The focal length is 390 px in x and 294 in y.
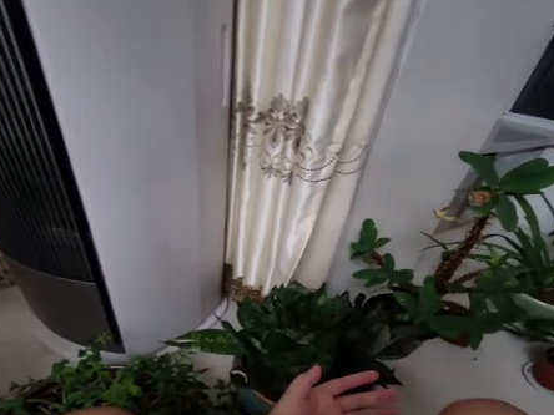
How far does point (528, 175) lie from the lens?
0.603 m

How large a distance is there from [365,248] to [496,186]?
34.7 cm

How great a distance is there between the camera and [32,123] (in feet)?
1.673

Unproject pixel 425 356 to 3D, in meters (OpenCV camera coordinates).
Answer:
(0.412, 0.541, 0.971)

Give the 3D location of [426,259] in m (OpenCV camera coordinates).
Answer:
(0.504, 0.235, 1.266)

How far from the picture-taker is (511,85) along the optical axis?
3.005ft

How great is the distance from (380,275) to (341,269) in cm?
15.2

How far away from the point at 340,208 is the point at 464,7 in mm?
444

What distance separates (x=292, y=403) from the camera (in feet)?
0.980

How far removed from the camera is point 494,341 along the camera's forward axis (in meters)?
0.996

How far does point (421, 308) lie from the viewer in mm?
668

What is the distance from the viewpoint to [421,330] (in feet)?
2.029

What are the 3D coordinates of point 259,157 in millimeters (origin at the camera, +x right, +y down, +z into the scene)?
(-31, -117, 767)

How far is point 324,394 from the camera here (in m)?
0.331

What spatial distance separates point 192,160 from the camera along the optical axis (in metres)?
0.681
